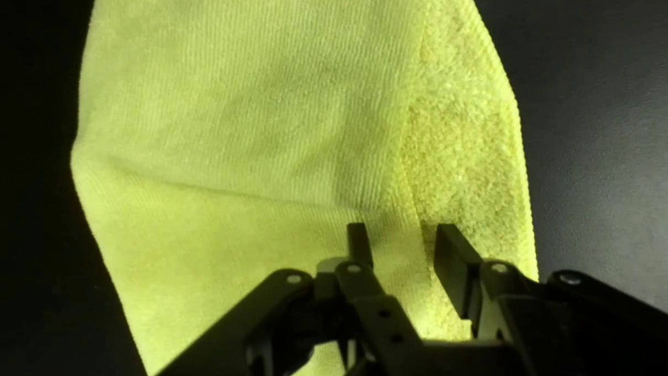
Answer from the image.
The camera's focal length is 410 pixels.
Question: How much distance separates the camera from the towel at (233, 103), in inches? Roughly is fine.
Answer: 6

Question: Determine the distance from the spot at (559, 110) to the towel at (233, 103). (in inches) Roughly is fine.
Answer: 5

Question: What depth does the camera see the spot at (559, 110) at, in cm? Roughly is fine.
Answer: 16

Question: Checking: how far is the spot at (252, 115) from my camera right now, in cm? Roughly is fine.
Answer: 16

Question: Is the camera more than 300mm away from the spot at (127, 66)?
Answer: Nope

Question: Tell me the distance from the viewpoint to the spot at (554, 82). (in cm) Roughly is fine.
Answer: 16

